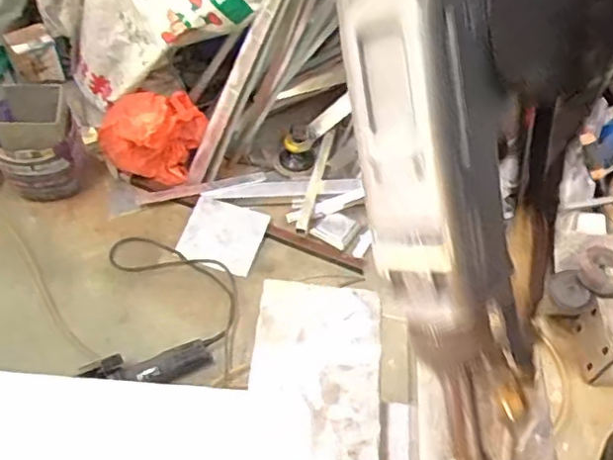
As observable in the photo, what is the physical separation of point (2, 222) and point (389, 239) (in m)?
1.475

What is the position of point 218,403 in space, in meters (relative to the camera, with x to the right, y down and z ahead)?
(-0.069, 0.137, 0.478)

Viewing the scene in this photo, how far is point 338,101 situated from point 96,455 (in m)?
1.337

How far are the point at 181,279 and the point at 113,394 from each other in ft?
3.050

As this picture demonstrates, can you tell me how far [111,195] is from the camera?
1.545 metres

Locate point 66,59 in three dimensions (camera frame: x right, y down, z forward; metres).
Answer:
(-0.677, -0.480, 1.715)

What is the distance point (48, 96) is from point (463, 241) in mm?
1485

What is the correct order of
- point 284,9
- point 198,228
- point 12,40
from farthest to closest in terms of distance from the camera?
point 12,40 > point 198,228 > point 284,9

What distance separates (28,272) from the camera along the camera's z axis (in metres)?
1.373

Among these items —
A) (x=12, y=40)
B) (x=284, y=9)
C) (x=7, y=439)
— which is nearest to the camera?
(x=7, y=439)

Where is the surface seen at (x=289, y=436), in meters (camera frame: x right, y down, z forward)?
(-0.013, 0.151, 0.439)

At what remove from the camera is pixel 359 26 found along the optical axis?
0.582ft

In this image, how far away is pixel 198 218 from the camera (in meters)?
1.491

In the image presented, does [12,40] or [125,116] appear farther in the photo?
[12,40]

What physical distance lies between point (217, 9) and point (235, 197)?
17.64 inches

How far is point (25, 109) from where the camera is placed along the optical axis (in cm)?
147.6

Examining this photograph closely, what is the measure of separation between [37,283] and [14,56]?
2.279 feet

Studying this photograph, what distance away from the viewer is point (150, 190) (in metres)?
1.539

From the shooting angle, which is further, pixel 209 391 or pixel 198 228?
pixel 198 228

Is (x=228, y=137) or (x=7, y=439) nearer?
(x=7, y=439)

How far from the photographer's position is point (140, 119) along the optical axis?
1448 mm

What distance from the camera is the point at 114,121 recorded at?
1.462 meters

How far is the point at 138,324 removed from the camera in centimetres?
126.7
